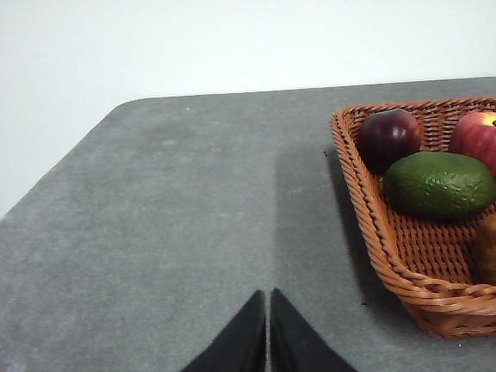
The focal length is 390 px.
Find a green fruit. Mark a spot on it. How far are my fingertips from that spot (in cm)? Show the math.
Where the fingertips would meet: pixel (271, 301), depth ≈ 12.3 cm
Green fruit: pixel (432, 185), depth ≈ 30.1 cm
Ahead = object depth - fingertip depth = 30.1 - 12.3 = 17.8 cm
Right of the fingertips ≈ 12.5 cm
Down from the fingertips ≈ -4.6 cm
Total distance = sqrt(ahead^2 + right^2 + down^2) = sqrt(17.8^2 + 12.5^2 + (-4.6)^2) = 22.2 cm
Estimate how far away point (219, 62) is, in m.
0.676
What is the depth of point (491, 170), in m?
0.324
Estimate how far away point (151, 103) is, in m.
0.699
